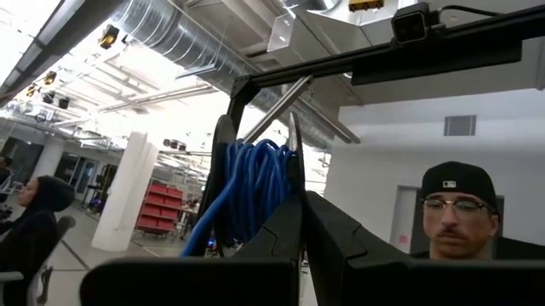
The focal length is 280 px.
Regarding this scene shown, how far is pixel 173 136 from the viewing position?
5.237m

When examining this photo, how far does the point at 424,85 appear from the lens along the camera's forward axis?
3.226m

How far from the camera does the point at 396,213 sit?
131.20 inches

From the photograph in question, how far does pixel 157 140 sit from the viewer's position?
16.994ft

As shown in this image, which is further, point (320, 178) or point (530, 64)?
point (320, 178)

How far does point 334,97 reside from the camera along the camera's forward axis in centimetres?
391.3

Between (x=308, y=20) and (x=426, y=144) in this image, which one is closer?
(x=308, y=20)

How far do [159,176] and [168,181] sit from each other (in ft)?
0.608

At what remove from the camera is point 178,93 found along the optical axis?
408.1 cm

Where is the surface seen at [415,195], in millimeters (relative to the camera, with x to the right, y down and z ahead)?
(1668, 482, 3247)

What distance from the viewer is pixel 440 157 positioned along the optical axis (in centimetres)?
318.1

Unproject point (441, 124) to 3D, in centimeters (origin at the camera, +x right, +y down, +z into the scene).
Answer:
(199.7, -36.8, 326.8)

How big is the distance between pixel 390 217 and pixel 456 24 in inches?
130.14

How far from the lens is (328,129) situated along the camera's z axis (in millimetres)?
3963

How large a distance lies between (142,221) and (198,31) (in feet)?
12.482

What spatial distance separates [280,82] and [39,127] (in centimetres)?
586.5

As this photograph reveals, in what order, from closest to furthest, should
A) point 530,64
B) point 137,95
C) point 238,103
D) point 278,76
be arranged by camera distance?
point 278,76, point 238,103, point 530,64, point 137,95

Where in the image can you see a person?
(460,213)
